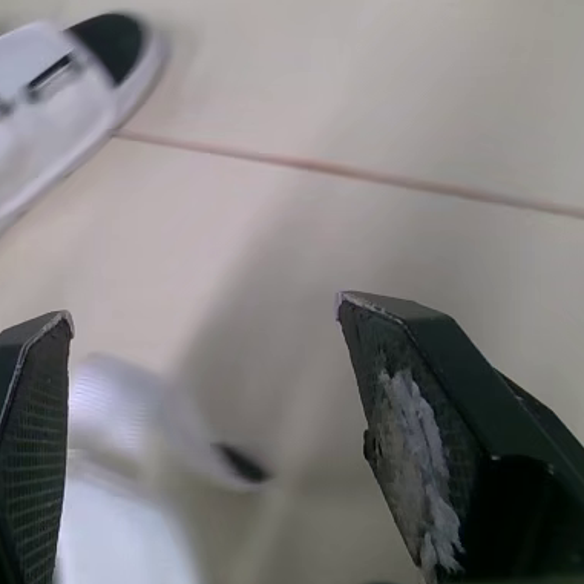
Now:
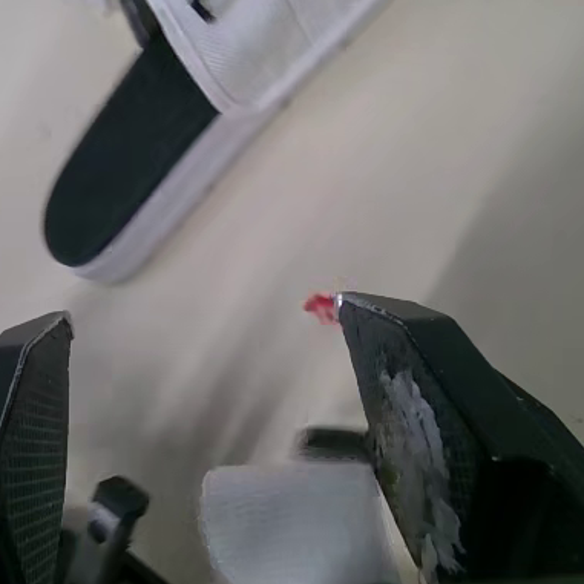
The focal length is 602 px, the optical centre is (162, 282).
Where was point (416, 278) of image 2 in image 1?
[99, 336]
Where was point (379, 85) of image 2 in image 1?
[85, 206]
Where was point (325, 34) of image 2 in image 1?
[49, 168]
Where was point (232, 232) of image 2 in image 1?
out of view
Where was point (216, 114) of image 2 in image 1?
out of view
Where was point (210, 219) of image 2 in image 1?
out of view
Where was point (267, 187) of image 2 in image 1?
[3, 275]
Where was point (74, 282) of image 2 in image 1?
out of view
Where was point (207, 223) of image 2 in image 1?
out of view
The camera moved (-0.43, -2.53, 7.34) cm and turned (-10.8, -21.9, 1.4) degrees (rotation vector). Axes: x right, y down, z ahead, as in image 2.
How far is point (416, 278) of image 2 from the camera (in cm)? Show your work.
Match in image 1: (99, 336)
Lens distortion: small
Without the rotation = (99, 336) rotated by (10.8, 21.9, -1.4) degrees = (334, 219)
Shift in x = 334 − 416 = -82 px
Pixels from centre = 334 − 162 = 172 px
Depth = (focal length × move right − pixels from centre × move ahead) / shift = (602 × (-0.43) − 172 × 7.34) / (-82) = (-258.86 − 1262.48) / (-82) = -1521.34 / (-82) = 18.6 cm
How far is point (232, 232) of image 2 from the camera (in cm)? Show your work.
Match in image 1: out of view, so can't triangulate
Depth by eye ≈ 24.5 cm
